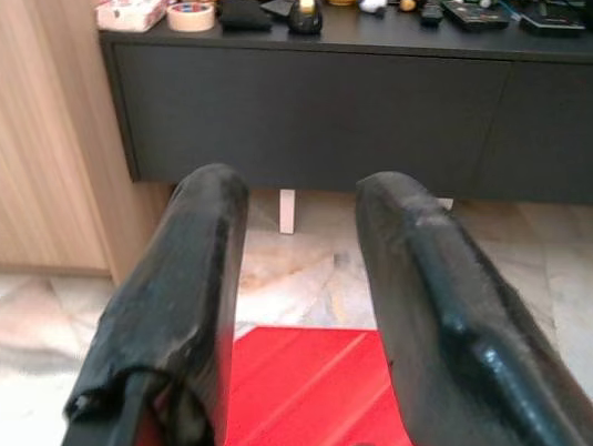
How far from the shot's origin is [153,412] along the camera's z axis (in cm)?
6.1

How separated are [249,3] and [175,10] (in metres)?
0.154

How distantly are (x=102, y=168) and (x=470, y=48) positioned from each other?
76.5 centimetres

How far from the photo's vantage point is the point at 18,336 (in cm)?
96.3

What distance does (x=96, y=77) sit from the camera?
848 mm

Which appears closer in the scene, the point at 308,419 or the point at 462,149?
the point at 308,419

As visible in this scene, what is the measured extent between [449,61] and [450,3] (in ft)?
0.918

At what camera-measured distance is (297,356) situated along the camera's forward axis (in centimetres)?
45.3

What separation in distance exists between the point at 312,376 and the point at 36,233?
77.9 cm

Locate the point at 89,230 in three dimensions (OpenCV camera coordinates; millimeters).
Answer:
(-443, 14, 932)

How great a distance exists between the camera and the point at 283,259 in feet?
3.900

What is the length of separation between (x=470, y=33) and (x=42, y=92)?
0.833 meters

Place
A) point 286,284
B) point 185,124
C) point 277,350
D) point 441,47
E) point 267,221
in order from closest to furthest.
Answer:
1. point 277,350
2. point 441,47
3. point 185,124
4. point 286,284
5. point 267,221

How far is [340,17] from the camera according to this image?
3.198 ft

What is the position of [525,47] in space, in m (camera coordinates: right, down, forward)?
(0.447, -0.344, 0.867)

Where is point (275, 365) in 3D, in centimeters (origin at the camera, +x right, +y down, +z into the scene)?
(-2.2, 13.9, 44.4)

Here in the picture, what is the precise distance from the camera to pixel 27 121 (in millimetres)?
774

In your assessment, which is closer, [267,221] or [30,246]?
[30,246]

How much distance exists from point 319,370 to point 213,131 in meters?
0.651

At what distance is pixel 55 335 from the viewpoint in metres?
0.971

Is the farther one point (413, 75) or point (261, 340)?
point (413, 75)

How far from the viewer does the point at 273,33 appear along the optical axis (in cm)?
86.8

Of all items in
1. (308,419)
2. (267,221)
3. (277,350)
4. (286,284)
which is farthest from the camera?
(267,221)
